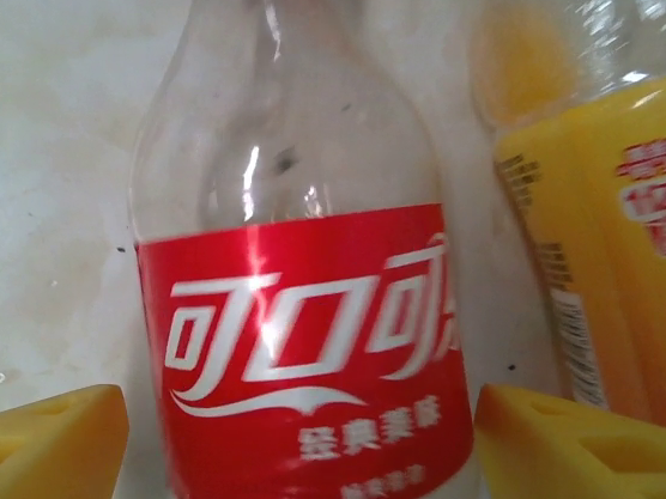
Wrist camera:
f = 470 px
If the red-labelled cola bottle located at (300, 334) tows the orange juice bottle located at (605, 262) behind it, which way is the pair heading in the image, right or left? left
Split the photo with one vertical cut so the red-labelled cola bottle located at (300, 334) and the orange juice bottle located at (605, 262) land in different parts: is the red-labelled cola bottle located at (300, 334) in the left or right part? left
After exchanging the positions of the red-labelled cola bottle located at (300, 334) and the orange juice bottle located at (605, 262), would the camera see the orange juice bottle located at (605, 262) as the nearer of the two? yes
